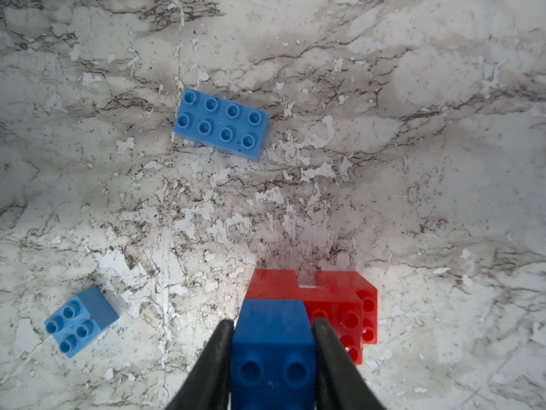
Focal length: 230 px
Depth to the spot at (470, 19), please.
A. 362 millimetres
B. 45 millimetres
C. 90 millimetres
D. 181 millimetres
D. 181 millimetres

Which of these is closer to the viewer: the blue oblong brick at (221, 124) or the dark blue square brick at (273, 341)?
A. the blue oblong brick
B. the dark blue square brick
B. the dark blue square brick

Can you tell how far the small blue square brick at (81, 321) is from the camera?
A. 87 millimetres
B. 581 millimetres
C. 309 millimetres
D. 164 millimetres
D. 164 millimetres

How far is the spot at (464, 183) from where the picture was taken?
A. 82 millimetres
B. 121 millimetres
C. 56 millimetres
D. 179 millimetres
D. 179 millimetres

